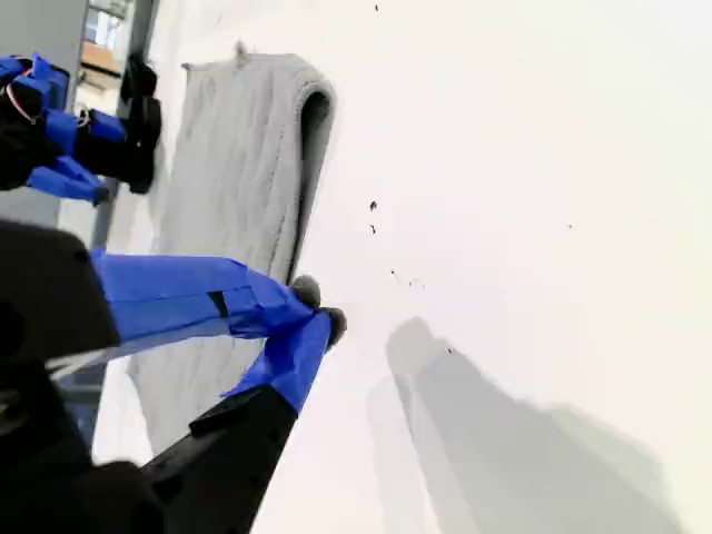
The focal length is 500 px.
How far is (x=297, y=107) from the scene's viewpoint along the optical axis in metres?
0.209

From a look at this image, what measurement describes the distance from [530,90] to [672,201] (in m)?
0.046

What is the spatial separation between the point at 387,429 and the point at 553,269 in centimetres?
6.9

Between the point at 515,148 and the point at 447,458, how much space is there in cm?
7.9

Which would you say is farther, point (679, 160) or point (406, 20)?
point (406, 20)

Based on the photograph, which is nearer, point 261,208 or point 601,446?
point 601,446

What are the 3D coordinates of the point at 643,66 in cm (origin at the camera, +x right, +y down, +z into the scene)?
(5.7, -4.0, 10.1)

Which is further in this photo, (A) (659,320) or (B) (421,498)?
(B) (421,498)

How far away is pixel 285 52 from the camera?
0.259 meters

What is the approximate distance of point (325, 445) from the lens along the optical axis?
0.173 meters

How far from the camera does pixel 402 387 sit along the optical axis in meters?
0.146

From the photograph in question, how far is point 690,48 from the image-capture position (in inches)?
3.73

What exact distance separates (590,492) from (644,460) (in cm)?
1.3

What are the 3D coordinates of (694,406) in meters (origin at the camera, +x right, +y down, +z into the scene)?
(0.056, 0.023, 0.084)

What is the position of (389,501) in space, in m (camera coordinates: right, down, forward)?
(0.008, 0.066, 0.142)

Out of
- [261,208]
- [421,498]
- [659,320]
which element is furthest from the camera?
[261,208]

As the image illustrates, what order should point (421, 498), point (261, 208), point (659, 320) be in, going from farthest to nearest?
1. point (261, 208)
2. point (421, 498)
3. point (659, 320)

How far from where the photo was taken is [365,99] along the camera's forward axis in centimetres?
18.8

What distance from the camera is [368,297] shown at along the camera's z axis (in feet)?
0.546

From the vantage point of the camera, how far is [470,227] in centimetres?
13.4

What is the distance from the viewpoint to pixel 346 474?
161 millimetres

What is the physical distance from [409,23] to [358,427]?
13.5cm
